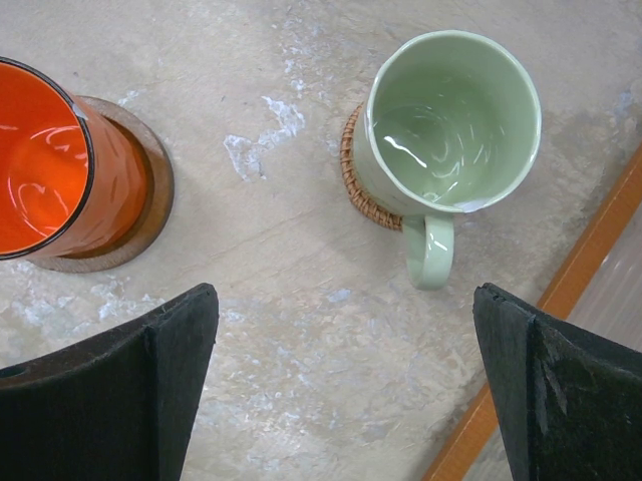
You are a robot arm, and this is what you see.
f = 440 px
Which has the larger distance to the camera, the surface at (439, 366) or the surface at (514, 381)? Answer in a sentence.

My answer is the surface at (439, 366).

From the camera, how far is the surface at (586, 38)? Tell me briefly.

Roughly 31.0 cm.

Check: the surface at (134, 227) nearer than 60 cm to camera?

yes

